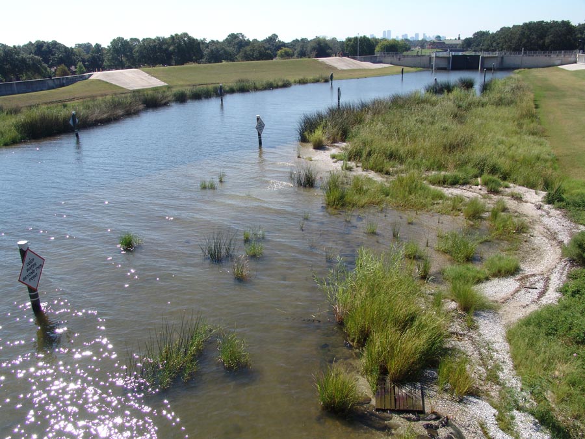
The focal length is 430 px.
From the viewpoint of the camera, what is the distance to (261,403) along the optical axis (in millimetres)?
5586

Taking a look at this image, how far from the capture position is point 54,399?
5742mm

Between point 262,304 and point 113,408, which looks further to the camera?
point 262,304

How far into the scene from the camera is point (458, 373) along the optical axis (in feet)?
18.3

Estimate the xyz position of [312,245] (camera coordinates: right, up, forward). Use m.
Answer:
(0.49, -0.63, 10.32)

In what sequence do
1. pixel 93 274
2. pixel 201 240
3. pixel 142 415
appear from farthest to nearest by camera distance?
pixel 201 240
pixel 93 274
pixel 142 415

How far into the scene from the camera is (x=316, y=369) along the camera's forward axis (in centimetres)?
618

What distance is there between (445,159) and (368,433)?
42.6ft

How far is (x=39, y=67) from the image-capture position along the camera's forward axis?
6550cm

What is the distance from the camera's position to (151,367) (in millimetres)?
6168

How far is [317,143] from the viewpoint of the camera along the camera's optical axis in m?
20.7

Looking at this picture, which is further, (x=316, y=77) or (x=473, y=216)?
(x=316, y=77)

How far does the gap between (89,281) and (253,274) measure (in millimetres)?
3347

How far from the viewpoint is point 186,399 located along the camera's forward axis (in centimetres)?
563

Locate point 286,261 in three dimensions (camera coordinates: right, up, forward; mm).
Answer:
(-137, -939, 9484)

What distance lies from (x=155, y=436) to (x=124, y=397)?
2.87 ft

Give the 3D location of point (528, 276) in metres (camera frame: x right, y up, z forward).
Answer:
(4.65, -1.13, 8.41)

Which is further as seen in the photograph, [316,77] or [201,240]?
[316,77]

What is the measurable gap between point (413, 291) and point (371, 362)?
2007 millimetres

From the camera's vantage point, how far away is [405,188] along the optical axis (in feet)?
44.3

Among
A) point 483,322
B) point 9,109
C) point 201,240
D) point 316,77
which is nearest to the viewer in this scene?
point 483,322

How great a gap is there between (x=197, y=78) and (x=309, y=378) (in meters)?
65.7

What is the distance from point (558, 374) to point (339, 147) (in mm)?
16005
